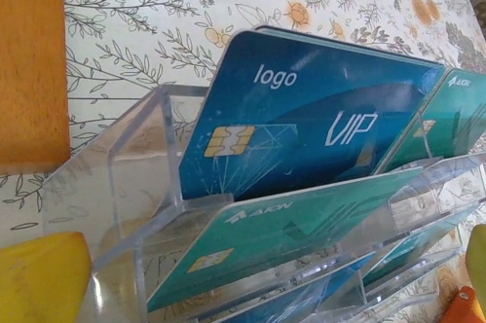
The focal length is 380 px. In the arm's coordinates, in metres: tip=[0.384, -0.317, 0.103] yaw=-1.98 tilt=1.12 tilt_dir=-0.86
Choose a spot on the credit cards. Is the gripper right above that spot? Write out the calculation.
Credit cards: at (287, 123)
Going straight down, the gripper lands at: (258, 250)
Error right in the picture ~ -0.009 m (measured in the arm's xy plane; from this camera angle, the point appears right of the landing spot)
Error up in the picture ~ 0.026 m
Picture right, in the arm's axes = (cos(yaw), sin(yaw)) = (cos(-1.98), sin(-1.98)) = (-0.398, -0.917)
Picture up, in the arm's axes = (-sin(yaw), cos(yaw)) = (0.917, -0.398)
Move = error right * picture right + error up * picture up = -0.009 * (-0.398, -0.917) + 0.026 * (0.917, -0.398) = (0.027, -0.002) m
Goal = tip + move = (0.384, -0.317) + (0.027, -0.002) = (0.411, -0.319) m
Distance to move = sqrt(0.027**2 + (-0.002)**2) = 0.027 m
Lined up (within 0.02 m)? 0.027 >= 0.02, so no
